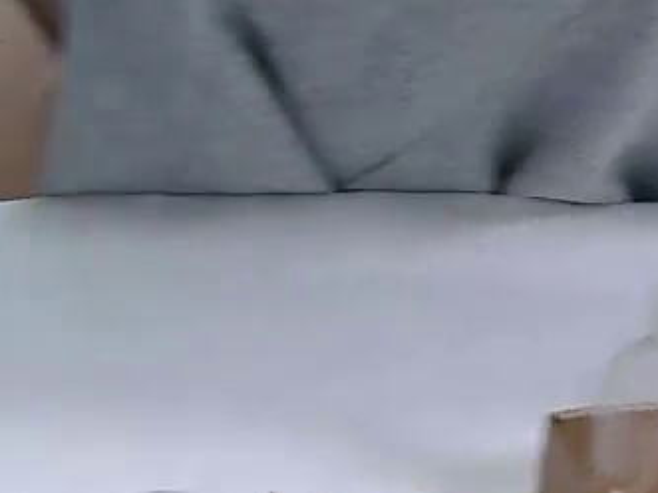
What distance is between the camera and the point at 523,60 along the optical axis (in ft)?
1.231

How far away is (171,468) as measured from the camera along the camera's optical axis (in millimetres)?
345

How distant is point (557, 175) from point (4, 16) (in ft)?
1.974

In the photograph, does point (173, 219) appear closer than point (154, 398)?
No

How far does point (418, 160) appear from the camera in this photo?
44.3 cm

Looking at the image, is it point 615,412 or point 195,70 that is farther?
point 195,70

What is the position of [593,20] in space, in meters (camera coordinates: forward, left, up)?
(0.351, -0.101, 0.086)

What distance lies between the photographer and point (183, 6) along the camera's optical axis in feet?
1.159

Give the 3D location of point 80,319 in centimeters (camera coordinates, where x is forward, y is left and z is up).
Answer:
(40.9, 11.3, -3.3)

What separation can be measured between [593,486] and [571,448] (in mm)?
18

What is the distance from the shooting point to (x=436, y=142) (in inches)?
16.90

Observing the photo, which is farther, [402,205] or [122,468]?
[402,205]

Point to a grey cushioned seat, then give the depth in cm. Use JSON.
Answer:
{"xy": [507, 34], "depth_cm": 36.0}

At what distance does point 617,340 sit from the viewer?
38.5 centimetres

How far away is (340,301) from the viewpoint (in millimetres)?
409

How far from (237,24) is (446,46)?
0.083 m

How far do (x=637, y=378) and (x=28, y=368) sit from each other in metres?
0.255

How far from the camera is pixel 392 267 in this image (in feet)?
1.394
